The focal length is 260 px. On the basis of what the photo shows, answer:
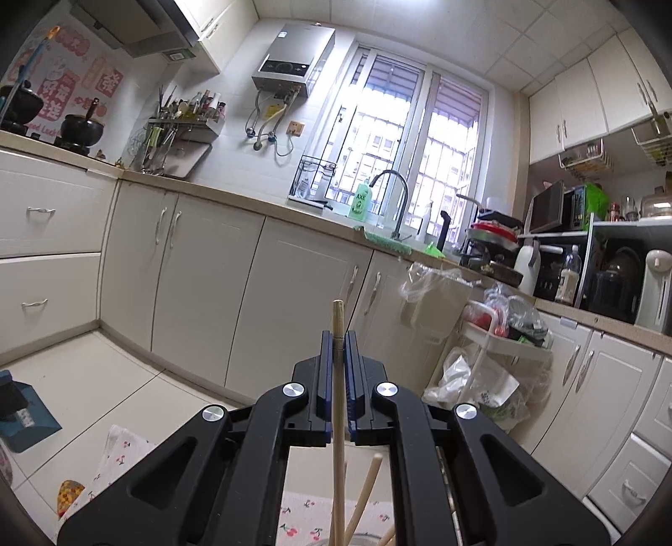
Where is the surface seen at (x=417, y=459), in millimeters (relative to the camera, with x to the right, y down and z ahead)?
(19, 43, 47)

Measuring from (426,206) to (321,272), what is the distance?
92.5 centimetres

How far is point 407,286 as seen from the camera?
789 millimetres

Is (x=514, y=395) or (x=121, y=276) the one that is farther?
(x=121, y=276)

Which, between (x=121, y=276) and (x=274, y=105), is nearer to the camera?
(x=121, y=276)

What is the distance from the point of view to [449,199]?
148.1cm

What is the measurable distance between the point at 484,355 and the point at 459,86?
1.91m

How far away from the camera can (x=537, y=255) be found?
94.7cm

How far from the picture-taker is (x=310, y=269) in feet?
2.73

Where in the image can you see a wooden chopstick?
(339, 420)

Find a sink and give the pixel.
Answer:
(397, 236)

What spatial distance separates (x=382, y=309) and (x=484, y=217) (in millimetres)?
821

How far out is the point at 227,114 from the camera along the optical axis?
1.28 meters

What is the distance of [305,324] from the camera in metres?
0.85

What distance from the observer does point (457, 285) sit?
699 millimetres

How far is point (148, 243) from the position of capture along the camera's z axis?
82.2 centimetres

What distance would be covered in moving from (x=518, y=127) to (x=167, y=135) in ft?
7.43

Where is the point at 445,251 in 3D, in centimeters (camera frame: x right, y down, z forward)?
(64.3, -12.7, 139.7)

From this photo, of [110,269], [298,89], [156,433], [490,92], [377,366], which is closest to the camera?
[377,366]
